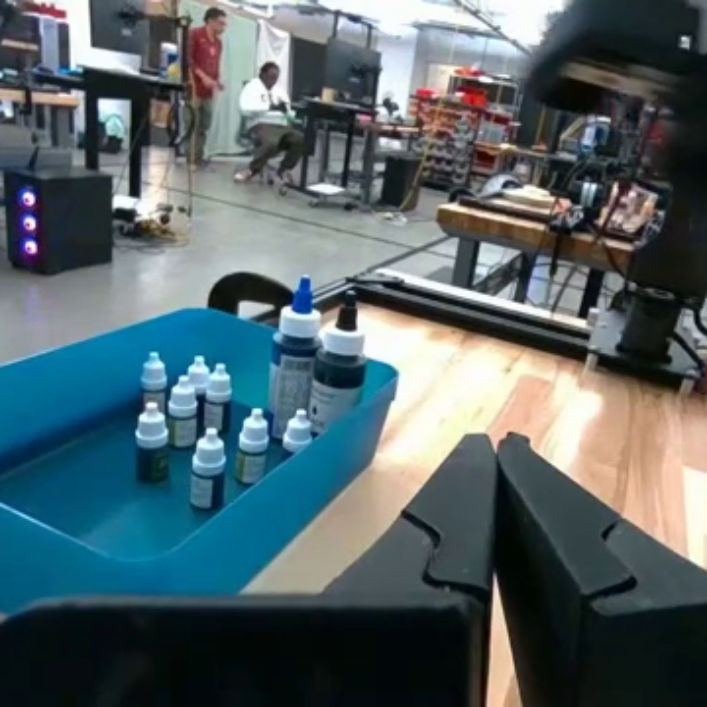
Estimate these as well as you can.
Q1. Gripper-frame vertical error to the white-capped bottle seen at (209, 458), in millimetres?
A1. The gripper should go 128 millimetres down.

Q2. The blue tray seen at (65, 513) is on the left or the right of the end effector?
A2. Left.

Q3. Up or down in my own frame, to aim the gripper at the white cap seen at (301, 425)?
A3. It's down in the gripper's frame.

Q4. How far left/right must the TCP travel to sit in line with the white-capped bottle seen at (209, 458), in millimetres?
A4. About 149 millimetres to the left, I think.

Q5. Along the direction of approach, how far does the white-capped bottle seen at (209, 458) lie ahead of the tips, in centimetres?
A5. 23.6 centimetres from the fingertips.

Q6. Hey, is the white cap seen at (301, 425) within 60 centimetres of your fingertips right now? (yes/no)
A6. Yes

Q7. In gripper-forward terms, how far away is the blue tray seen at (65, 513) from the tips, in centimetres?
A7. Looks like 20.7 centimetres.

